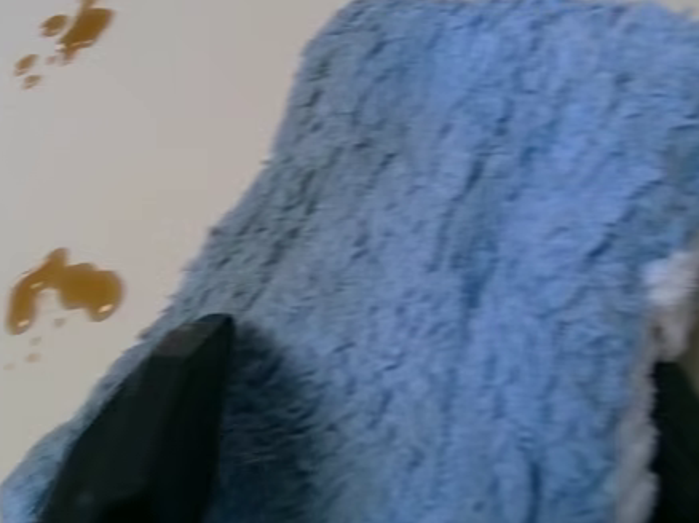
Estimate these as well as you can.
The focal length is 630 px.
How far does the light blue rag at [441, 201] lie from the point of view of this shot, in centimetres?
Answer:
Roughly 11.8 centimetres.
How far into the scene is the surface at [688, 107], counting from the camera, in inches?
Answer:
4.2 inches from the camera.
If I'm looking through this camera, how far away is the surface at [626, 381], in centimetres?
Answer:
8.9 centimetres.
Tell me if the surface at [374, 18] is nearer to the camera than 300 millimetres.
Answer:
yes
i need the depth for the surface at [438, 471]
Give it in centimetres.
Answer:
Its depth is about 9.7 centimetres.
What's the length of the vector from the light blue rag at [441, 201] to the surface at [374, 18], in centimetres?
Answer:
Looks like 5.2 centimetres.
